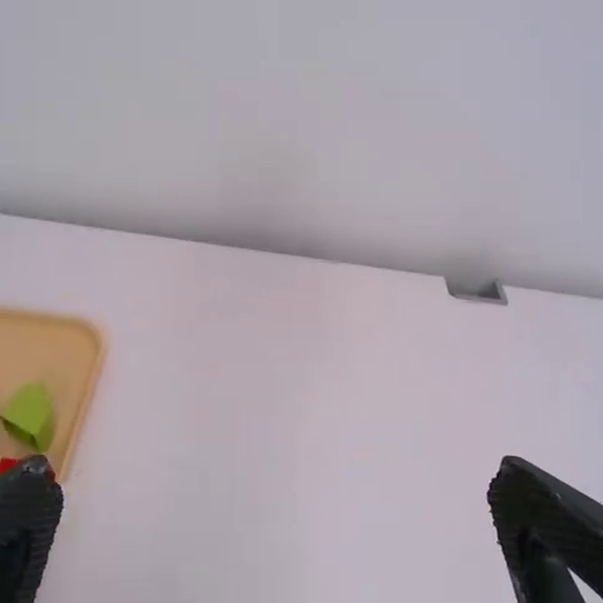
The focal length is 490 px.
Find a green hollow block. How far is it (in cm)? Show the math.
Location: (28, 420)
Edges: (19, 440), (46, 389)
Apparent span = √((46 - 19)² + (440 - 389)²) = 58 px
Real span ≈ 3.9 cm
Depth = focal length × real span / apparent span = 490 × 3.9 / 58 = 32.9 cm
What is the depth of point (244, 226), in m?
0.532
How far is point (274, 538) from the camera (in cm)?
33.2
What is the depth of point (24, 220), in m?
0.501
